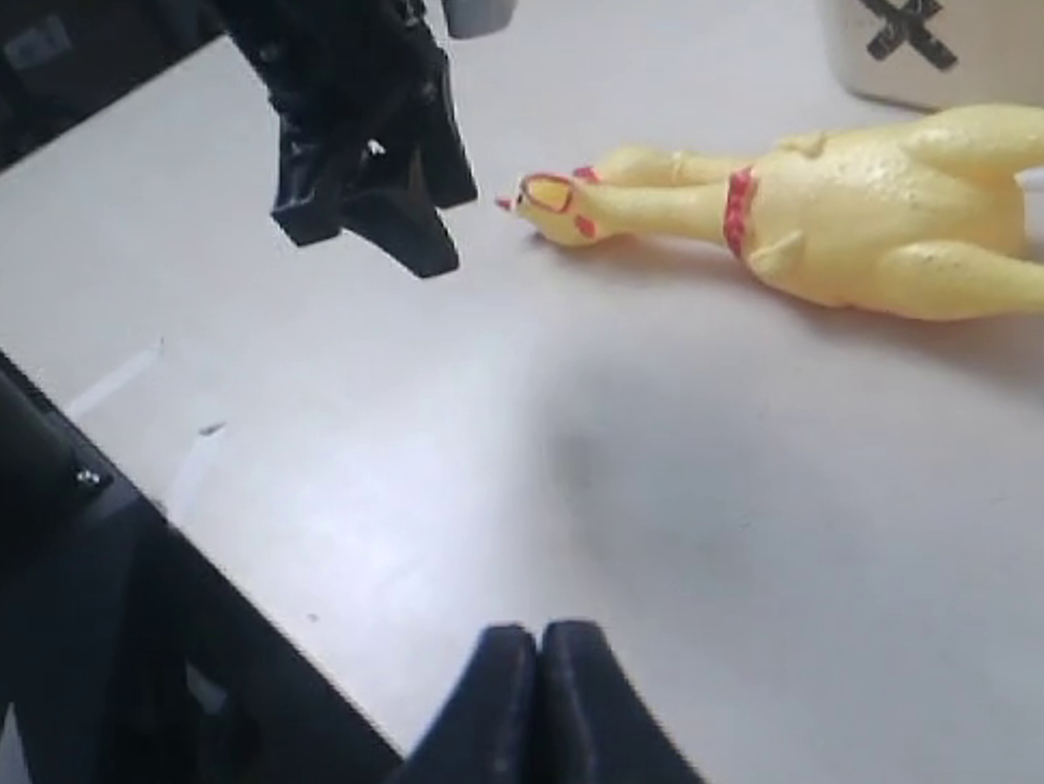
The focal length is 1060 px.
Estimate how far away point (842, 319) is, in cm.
50.5
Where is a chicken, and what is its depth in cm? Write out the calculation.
Location: (898, 218)
Edges: (865, 130), (865, 309)
Span in pixels = 309 − 130 = 179 px
Real span ≈ 7.8 cm
Depth = focal length × real span ÷ span in pixels = 1060 × 7.8 ÷ 179 = 46.2 cm
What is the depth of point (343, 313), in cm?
62.9
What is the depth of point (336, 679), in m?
0.45
